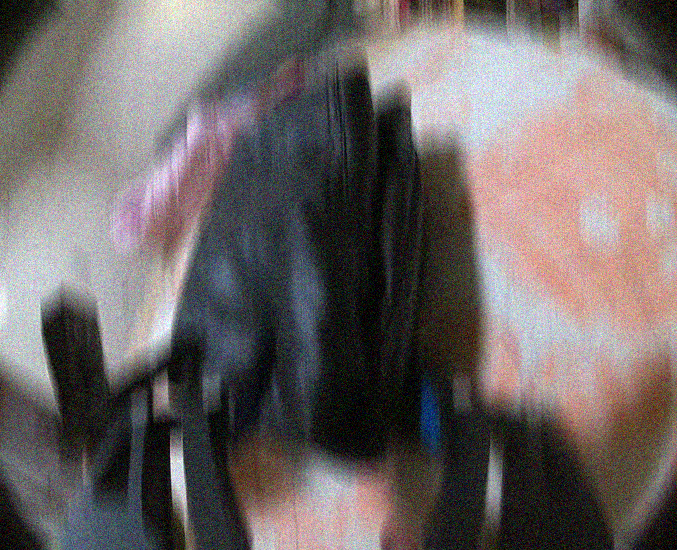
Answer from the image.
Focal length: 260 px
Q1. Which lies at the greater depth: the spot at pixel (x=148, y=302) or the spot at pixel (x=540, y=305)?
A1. Between the spot at pixel (x=540, y=305) and the spot at pixel (x=148, y=302), the one that lies farther from the camera is the spot at pixel (x=148, y=302).

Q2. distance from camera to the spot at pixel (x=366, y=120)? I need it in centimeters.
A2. The z-distance from the camera to the spot at pixel (x=366, y=120) is 13.4 cm.

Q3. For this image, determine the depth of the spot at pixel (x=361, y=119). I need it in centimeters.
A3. From the viewpoint of this photo, the spot at pixel (x=361, y=119) is 13.3 cm away.

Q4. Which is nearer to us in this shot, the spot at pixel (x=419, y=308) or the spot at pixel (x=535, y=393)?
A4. Of the spot at pixel (x=419, y=308) and the spot at pixel (x=535, y=393), the lower depth value goes to the spot at pixel (x=535, y=393).

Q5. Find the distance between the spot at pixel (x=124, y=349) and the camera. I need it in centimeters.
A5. Along the camera's viewing axis, the spot at pixel (x=124, y=349) is 165.4 cm out.

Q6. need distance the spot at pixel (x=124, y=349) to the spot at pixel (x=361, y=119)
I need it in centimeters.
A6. A string stretched from the spot at pixel (x=124, y=349) to the spot at pixel (x=361, y=119) would measure 252.8 cm.

